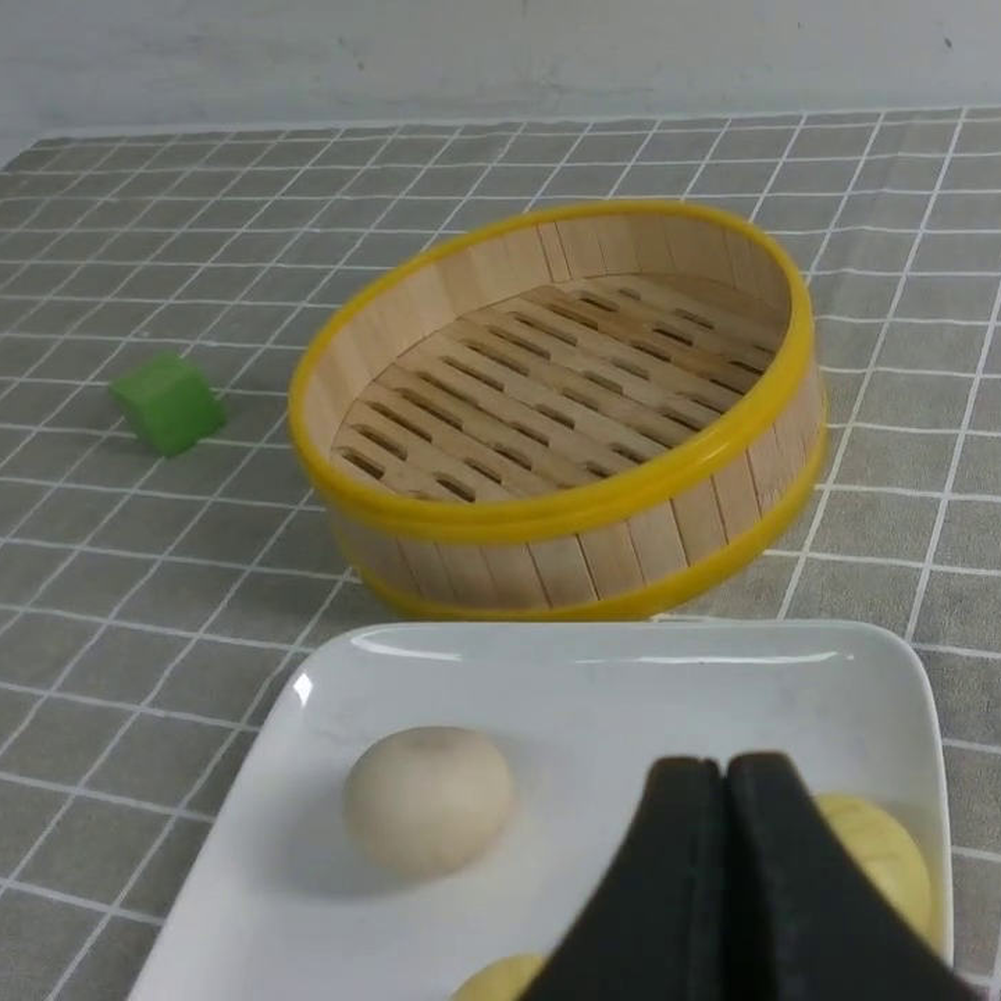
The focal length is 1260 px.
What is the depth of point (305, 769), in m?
0.454
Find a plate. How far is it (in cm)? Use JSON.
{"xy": [595, 700], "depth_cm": 45.7}
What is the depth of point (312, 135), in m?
0.972
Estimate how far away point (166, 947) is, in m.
0.402
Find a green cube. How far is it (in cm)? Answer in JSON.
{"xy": [163, 394], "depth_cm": 63.2}
